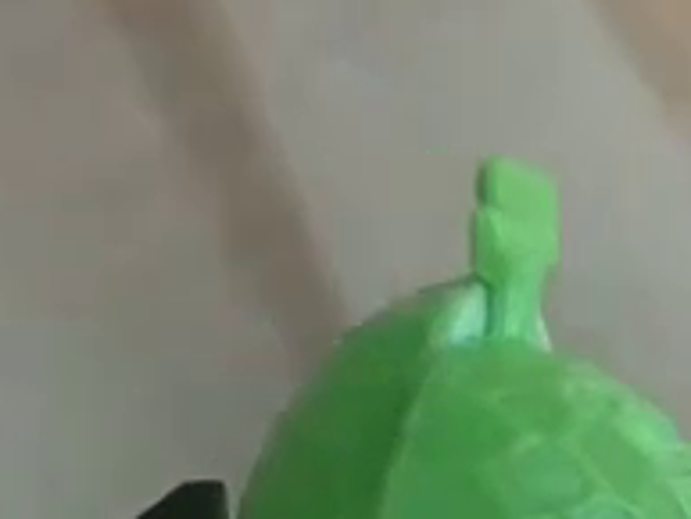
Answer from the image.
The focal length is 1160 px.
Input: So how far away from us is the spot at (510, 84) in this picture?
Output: The spot at (510, 84) is at a depth of 14.4 cm.
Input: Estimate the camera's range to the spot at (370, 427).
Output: From where the picture was taken, the spot at (370, 427) is about 8.6 cm away.
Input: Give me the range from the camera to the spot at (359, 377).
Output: The distance between the camera and the spot at (359, 377) comes out to 9.3 cm.
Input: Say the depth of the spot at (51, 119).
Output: Looking through the camera, the spot at (51, 119) is about 15.3 cm away.
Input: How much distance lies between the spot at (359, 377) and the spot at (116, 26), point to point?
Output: The distance of the spot at (359, 377) from the spot at (116, 26) is about 8.2 cm.
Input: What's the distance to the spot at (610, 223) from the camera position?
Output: The spot at (610, 223) appears at a camera distance of 13.5 cm.
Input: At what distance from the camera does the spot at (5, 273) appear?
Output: In camera coordinates, the spot at (5, 273) has a depth of 14.5 cm.
